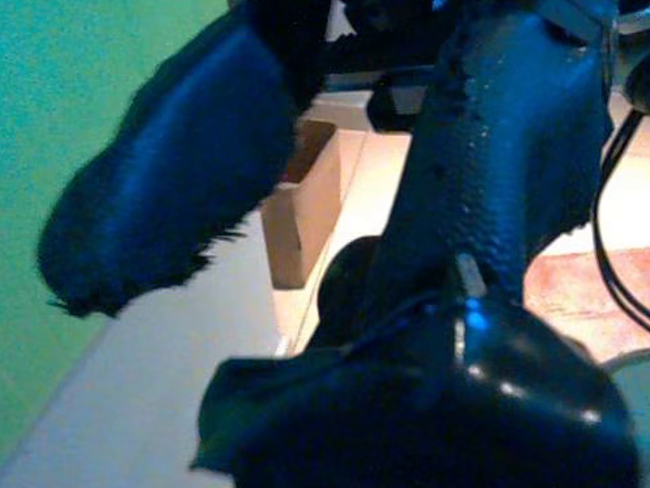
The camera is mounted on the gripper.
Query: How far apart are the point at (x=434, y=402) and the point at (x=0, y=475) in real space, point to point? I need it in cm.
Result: approx. 39.9 cm
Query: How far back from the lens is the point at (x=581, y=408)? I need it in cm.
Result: approx. 6.6 cm
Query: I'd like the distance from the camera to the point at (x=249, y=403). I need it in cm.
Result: approx. 8.9 cm
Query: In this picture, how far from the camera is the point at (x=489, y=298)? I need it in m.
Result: approx. 0.075 m
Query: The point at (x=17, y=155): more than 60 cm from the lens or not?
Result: nope
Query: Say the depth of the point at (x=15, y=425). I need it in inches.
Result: approx. 14.6 in
